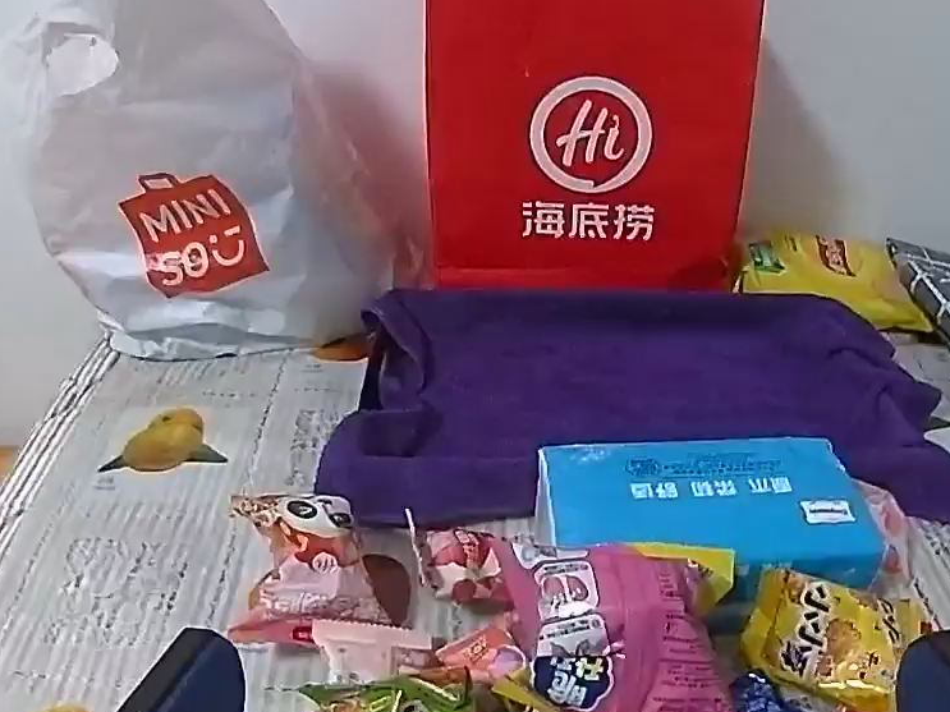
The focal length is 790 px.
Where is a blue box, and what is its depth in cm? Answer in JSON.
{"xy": [706, 503], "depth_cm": 35.5}
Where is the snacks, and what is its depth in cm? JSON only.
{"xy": [586, 661], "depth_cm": 28.3}
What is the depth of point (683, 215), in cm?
55.9
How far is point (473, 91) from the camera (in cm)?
49.9
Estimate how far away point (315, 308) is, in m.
0.544
